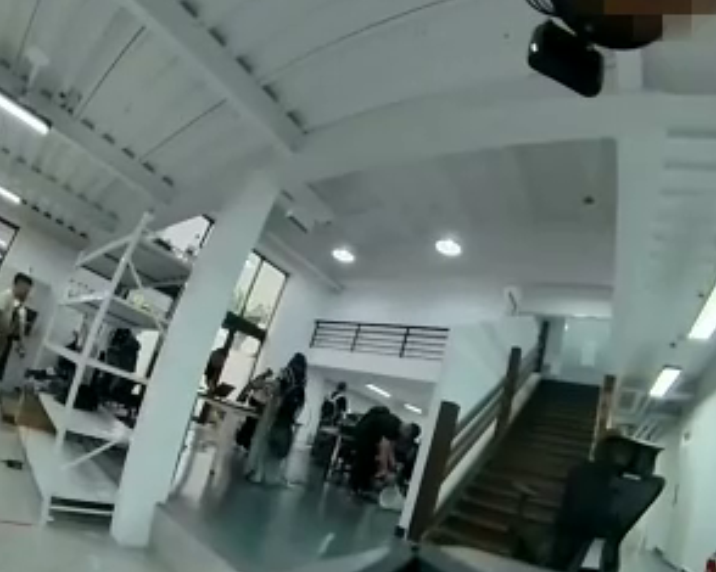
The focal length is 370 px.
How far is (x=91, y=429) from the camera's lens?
2.046 meters

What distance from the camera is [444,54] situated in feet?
5.575

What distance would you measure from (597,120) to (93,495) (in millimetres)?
3495

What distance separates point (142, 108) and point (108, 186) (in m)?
1.666

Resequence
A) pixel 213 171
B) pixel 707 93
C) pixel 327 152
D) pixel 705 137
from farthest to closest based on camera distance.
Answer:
pixel 213 171 → pixel 327 152 → pixel 705 137 → pixel 707 93

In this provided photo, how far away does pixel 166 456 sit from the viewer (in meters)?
2.011

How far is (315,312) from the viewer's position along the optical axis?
23.663 feet

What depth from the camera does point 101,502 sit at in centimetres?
188.5

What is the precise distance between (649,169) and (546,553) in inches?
76.56

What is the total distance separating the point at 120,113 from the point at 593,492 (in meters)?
3.928

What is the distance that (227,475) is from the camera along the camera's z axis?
338.4 cm

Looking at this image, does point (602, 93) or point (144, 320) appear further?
point (144, 320)

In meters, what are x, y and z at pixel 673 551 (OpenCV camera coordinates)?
(3.904, 3.173, 2.764)

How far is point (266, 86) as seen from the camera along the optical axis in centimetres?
223.8

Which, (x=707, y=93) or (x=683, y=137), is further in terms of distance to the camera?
(x=683, y=137)

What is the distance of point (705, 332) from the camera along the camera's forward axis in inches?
84.49

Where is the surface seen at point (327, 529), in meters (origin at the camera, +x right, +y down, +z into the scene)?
(-0.285, 1.799, 2.386)

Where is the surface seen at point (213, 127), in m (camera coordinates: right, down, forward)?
(-1.054, -1.164, 2.659)

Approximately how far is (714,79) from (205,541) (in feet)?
10.790

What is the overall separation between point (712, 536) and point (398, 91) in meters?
4.478

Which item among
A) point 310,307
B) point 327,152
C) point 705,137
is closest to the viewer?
point 705,137

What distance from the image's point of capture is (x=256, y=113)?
87.41 inches

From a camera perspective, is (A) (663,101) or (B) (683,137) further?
(B) (683,137)
